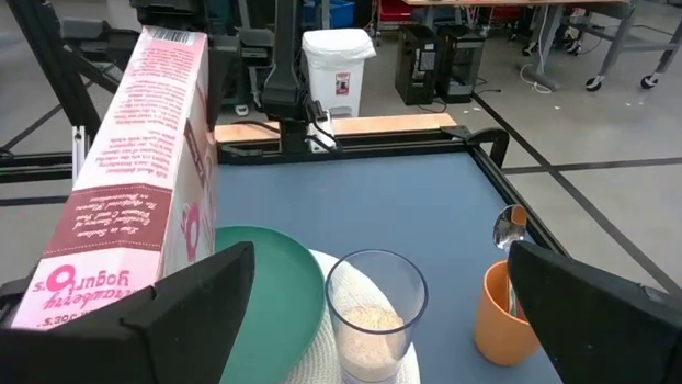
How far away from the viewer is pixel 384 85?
10.730 feet

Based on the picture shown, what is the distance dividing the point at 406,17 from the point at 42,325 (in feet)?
15.868

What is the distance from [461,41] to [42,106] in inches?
131.98

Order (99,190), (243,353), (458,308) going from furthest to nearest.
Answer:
1. (458,308)
2. (243,353)
3. (99,190)

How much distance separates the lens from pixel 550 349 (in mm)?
86

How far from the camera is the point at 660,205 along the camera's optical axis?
1883 millimetres

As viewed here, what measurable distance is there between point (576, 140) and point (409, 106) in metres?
1.237

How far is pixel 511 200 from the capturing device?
0.586 meters

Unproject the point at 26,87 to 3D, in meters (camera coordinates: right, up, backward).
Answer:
(-2.766, 0.923, -3.099)

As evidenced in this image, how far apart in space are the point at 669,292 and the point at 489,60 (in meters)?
2.992

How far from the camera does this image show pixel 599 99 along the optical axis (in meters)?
3.004

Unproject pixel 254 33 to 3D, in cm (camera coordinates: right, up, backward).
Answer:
(-8.5, 15.6, -34.7)

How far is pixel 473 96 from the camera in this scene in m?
3.068

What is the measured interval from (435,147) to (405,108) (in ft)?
7.412

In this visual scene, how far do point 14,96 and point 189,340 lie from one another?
404.2cm

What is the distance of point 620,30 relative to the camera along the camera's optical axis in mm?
2935

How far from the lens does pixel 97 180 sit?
0.190 metres

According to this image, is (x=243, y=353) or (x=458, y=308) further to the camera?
(x=458, y=308)

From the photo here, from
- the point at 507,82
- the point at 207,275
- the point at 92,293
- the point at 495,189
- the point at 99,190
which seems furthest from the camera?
the point at 507,82

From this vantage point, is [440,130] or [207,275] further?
[440,130]

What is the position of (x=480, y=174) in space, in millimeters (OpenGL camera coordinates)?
(272, 33, -681)

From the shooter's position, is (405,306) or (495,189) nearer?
(405,306)

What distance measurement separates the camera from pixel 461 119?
2720mm
